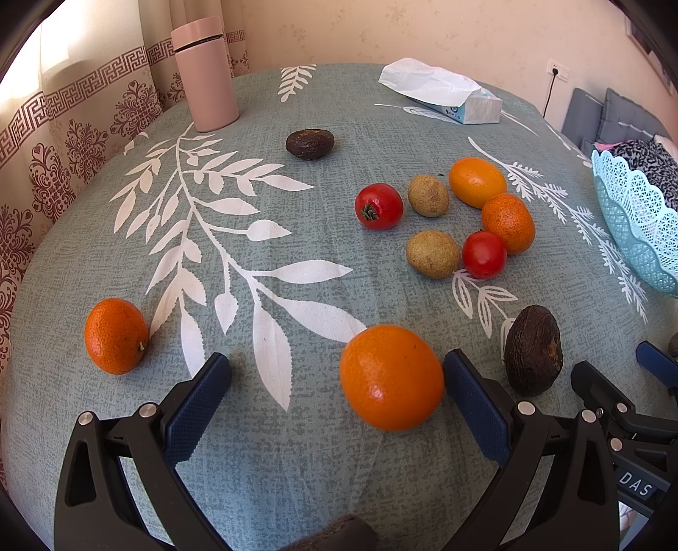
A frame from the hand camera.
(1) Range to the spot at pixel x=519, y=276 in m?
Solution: 0.135 m
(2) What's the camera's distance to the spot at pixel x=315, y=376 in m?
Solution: 0.108 m
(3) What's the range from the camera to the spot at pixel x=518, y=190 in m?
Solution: 0.186 m
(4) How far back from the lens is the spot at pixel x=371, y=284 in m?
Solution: 0.135 m
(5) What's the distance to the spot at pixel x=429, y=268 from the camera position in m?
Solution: 0.124 m
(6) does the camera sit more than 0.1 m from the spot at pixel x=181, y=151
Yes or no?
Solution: yes
